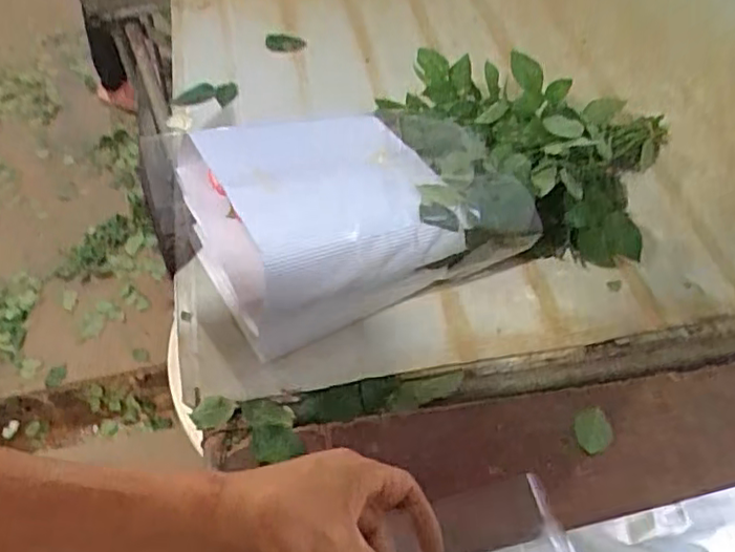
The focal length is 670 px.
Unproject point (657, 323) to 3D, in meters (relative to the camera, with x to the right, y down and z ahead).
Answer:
(0.281, 0.046, 0.673)

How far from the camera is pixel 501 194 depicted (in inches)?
25.14

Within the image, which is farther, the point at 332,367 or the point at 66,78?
the point at 66,78

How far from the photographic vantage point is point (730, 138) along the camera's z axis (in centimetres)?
81.9

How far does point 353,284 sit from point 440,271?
96mm

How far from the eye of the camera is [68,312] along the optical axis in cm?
155.0

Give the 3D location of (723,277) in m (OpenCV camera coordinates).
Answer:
(0.358, 0.002, 0.701)

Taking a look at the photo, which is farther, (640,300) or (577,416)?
(640,300)

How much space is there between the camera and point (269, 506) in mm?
353

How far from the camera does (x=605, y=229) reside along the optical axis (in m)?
0.705

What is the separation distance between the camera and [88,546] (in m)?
0.346

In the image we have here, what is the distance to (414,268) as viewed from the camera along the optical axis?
632 mm

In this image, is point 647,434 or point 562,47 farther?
point 562,47

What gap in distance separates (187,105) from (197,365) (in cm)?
39.2

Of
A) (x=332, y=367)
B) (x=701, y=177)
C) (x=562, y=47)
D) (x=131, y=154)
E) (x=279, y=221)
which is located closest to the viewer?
(x=279, y=221)

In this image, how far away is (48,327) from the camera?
5.012ft

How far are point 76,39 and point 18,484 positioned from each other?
2.139 m

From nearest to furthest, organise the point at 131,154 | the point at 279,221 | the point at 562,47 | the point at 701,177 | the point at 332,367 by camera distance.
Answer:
the point at 279,221
the point at 332,367
the point at 701,177
the point at 562,47
the point at 131,154

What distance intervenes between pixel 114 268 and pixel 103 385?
1.022 ft

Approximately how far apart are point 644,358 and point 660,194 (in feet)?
0.648

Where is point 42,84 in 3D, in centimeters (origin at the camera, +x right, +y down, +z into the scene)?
(-96.9, -57.1, 196.0)

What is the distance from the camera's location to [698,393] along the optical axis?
0.619 metres

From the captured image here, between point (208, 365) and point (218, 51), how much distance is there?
1.967 ft
